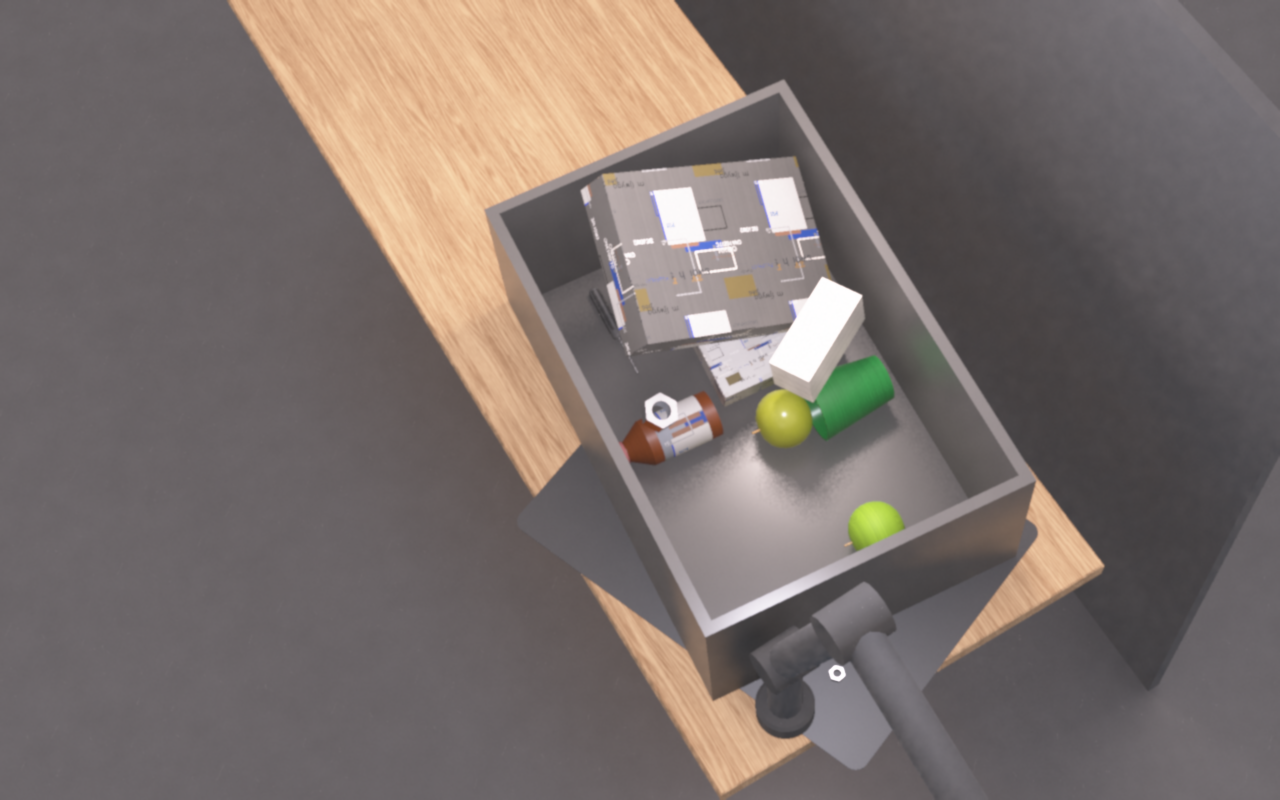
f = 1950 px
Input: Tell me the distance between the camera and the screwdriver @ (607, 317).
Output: 2.48 m
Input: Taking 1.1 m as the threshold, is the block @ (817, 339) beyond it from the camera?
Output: yep
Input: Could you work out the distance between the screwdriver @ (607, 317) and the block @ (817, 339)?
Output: 0.32 m
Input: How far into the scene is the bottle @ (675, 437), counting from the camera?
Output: 2.35 m
